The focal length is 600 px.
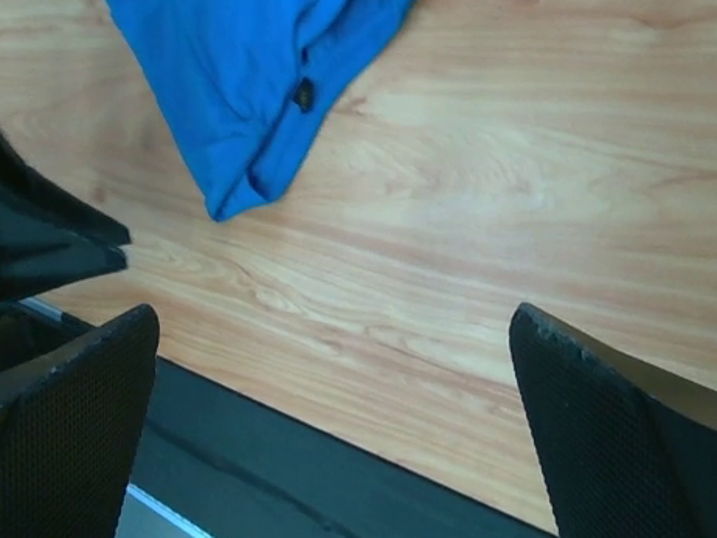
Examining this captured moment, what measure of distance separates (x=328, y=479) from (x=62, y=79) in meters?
0.397

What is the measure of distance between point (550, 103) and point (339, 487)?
0.259 metres

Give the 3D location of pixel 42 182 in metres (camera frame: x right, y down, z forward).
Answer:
(-0.201, -0.055, 0.372)

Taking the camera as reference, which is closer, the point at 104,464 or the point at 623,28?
the point at 104,464

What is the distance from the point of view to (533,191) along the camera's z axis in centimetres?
29.4

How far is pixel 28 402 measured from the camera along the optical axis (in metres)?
0.086

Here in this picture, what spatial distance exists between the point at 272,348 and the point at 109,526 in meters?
0.286

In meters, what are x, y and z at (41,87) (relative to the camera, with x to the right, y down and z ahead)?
(-0.287, -0.164, 0.523)

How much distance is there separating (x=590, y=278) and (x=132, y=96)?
1.170ft

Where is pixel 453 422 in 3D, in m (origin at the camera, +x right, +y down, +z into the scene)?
(0.052, 0.084, 0.335)

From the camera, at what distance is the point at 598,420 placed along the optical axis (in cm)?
10.3

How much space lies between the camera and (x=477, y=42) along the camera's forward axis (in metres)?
0.299

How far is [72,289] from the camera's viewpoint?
532 millimetres

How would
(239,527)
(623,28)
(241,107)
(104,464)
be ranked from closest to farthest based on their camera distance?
(104,464) < (623,28) < (241,107) < (239,527)

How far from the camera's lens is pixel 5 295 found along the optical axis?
1.111 feet

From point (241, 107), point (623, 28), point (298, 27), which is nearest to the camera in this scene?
point (623, 28)

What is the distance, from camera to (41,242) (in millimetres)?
330

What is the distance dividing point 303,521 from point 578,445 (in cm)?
32.8

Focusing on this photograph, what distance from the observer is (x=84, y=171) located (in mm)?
500

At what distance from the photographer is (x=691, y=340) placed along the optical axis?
10.42 inches

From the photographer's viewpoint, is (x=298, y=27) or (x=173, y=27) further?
(x=173, y=27)

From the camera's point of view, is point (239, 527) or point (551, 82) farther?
point (239, 527)

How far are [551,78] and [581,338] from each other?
0.199 meters
